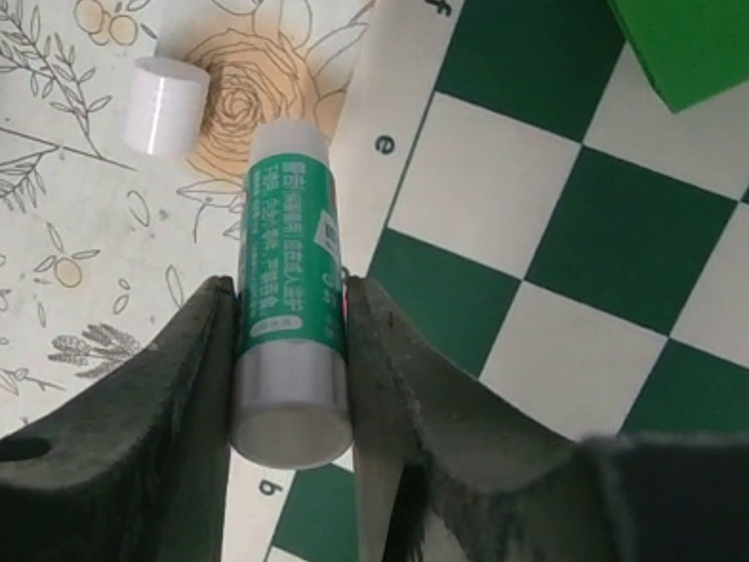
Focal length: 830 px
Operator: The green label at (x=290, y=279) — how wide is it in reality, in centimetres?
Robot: 1.7 centimetres.
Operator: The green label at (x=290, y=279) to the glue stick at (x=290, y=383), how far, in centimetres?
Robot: 2.2 centimetres.
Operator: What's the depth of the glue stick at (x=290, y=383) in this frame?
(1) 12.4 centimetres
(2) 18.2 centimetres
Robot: 1
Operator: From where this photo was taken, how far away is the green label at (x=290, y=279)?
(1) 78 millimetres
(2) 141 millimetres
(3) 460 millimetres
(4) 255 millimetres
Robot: 2
